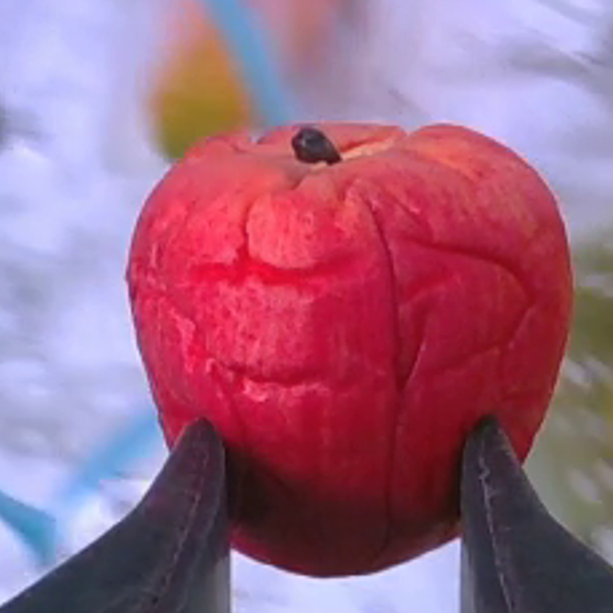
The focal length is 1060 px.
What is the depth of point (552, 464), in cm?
24.7
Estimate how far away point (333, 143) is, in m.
0.15
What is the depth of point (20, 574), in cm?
48.5
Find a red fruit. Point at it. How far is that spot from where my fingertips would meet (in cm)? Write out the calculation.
Where the fingertips would meet: at (363, 452), depth: about 14.9 cm
Red fruit: at (354, 287), depth: about 12.6 cm
Forward = object depth - fingertip depth = 12.6 - 14.9 = -2.3 cm
Right of the fingertips: about 0.0 cm
Down from the fingertips: about -2.3 cm
Straight-line distance = sqrt(forward^2 + right^2 + down^2) = sqrt((-2.3)^2 + 0.0^2 + (-2.3)^2) = 3.3 cm
